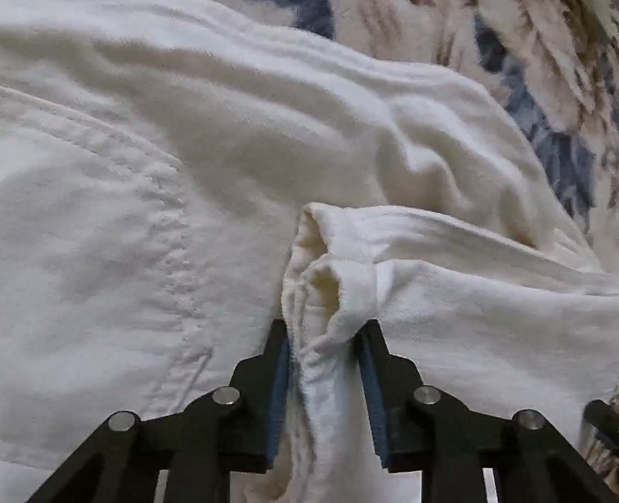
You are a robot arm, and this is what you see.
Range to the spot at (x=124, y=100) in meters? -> 0.102 m
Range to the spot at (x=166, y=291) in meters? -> 0.111 m
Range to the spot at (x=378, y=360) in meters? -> 0.093 m
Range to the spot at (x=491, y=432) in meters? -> 0.065 m
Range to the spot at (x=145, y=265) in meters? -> 0.107 m
